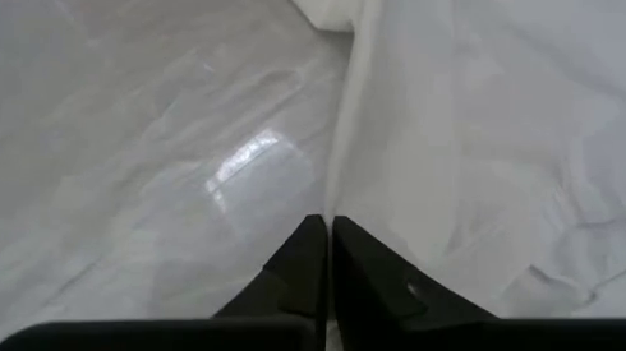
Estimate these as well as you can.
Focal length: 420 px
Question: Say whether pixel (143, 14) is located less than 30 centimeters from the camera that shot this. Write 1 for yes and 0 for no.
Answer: 1

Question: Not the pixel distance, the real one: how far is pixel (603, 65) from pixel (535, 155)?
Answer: 5 centimeters or so.

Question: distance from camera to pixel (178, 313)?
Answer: Estimated at 15 centimeters.

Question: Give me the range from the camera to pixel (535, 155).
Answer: Approximately 17 centimeters.

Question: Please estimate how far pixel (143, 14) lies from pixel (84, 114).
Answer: It's about 5 centimeters.

